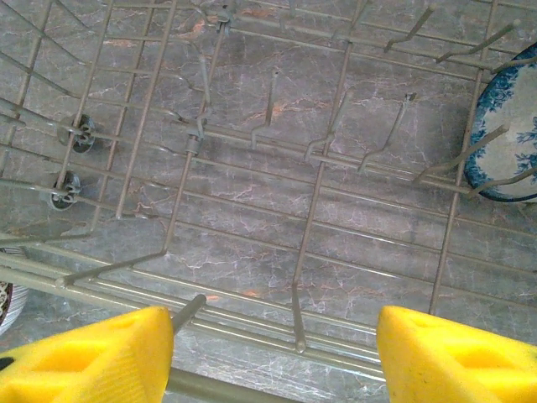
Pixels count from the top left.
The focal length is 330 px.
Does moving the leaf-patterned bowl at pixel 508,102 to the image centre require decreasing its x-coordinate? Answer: yes
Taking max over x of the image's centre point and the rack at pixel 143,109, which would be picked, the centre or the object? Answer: the centre
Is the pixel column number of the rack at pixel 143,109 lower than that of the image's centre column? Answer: yes
